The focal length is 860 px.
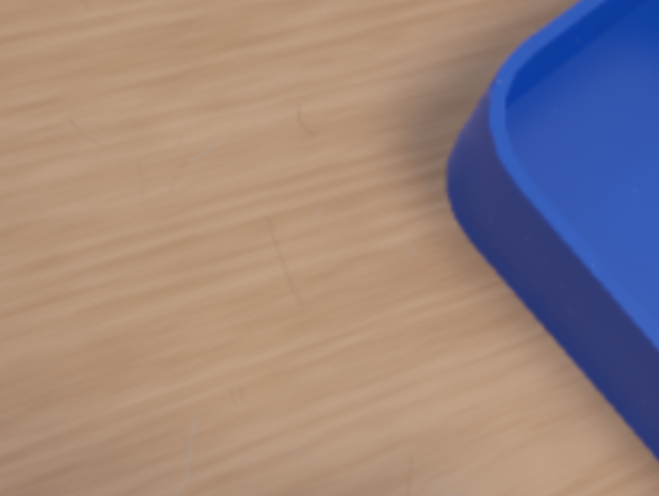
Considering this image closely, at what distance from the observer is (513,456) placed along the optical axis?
0.221 metres

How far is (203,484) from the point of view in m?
0.211

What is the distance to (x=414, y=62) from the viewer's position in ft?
0.826

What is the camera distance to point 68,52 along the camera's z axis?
0.240 meters

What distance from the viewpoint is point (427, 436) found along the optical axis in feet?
0.723
